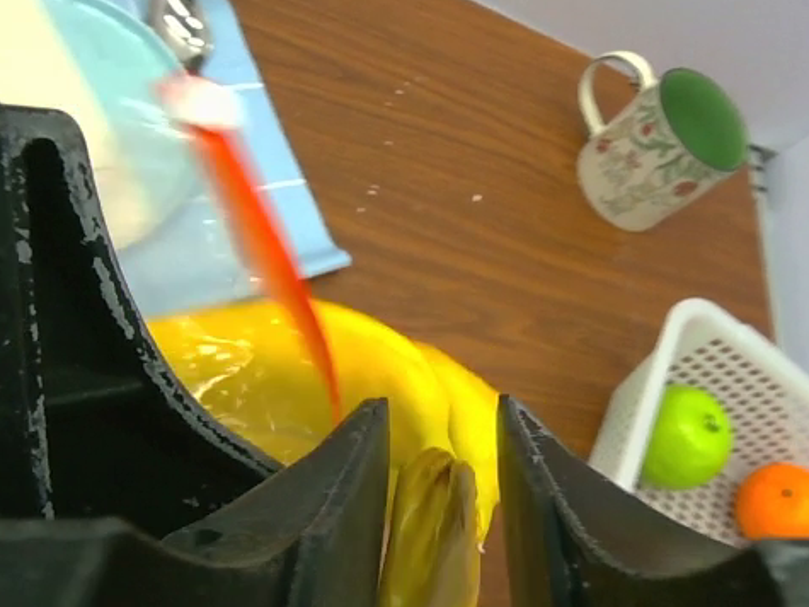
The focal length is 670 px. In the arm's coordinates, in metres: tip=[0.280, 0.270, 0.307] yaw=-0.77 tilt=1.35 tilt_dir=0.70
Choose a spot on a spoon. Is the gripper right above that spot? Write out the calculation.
Spoon: pixel (174, 14)
Going straight down, the gripper lands at: (239, 558)
Gap right in the image ~ -0.099 m
Gap up in the image ~ 0.349 m
Image right, in the arm's axes = (cos(yaw), sin(yaw)) = (cos(-0.77), sin(-0.77)) = (0.718, -0.696)
Image up, in the arm's axes = (-sin(yaw), cos(yaw)) = (0.696, 0.718)
Move = gap right * image right + gap up * image up = -0.099 * (0.718, -0.696) + 0.349 * (0.696, 0.718) = (0.172, 0.319) m
New position = tip + move = (0.280, 0.270) + (0.172, 0.319) = (0.452, 0.589) m
Distance to move = sqrt(0.172**2 + 0.319**2) = 0.362 m
Lined up (within 0.02 m)? 0.362 >= 0.02, so no
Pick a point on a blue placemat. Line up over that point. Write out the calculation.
Blue placemat: pixel (186, 266)
Going straight down, the gripper lands at: (239, 558)
Gap right in the image ~ -0.058 m
Gap up in the image ~ 0.172 m
Image right, in the arm's axes = (cos(yaw), sin(yaw)) = (cos(-0.77), sin(-0.77)) = (0.718, -0.696)
Image up, in the arm's axes = (-sin(yaw), cos(yaw)) = (0.696, 0.718)
Move = gap right * image right + gap up * image up = -0.058 * (0.718, -0.696) + 0.172 * (0.696, 0.718) = (0.078, 0.164) m
New position = tip + move = (0.280, 0.270) + (0.078, 0.164) = (0.358, 0.434) m
Distance to move = sqrt(0.078**2 + 0.164**2) = 0.182 m
Lined up already (within 0.02 m)? 0.182 >= 0.02, so no
